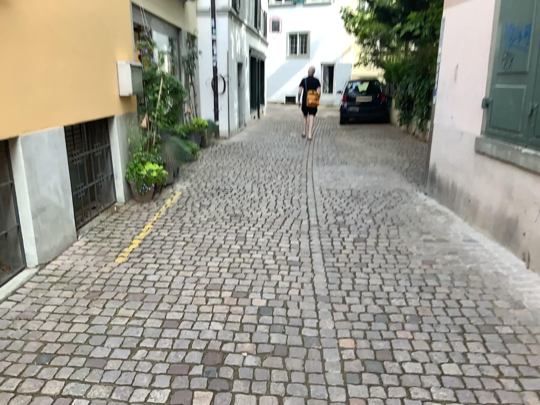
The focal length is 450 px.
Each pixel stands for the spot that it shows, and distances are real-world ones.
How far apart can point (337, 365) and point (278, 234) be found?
6.63 ft

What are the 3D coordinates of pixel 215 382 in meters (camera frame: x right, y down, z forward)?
(-0.24, 0.87, 2.17)

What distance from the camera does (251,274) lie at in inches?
132

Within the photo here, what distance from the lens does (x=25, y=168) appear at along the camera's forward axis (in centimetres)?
313

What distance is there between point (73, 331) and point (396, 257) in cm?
246

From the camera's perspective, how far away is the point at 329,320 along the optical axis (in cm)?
274

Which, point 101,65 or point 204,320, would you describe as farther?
point 101,65

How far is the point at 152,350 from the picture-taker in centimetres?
241

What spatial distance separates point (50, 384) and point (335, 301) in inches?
67.6

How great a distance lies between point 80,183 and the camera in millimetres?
4109

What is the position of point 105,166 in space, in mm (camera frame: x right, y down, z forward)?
(-1710, -385, 4797)

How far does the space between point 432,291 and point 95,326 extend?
2197 mm

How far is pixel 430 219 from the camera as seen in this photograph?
4.64 m

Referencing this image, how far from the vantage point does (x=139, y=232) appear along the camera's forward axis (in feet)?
13.8

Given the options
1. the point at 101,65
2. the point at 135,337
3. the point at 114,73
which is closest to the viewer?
the point at 135,337

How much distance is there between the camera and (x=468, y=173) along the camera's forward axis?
14.8 feet

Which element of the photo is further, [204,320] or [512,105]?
[512,105]

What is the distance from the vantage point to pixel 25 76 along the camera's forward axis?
10.2 ft

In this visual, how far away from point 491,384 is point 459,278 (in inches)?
47.3

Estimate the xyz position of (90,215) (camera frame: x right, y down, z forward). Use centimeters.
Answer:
(-174, 12, 447)

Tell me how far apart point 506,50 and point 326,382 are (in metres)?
3.15

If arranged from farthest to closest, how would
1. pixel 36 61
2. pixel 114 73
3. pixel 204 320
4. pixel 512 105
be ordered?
pixel 114 73 > pixel 512 105 > pixel 36 61 > pixel 204 320

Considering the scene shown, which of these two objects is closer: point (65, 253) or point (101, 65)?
point (65, 253)
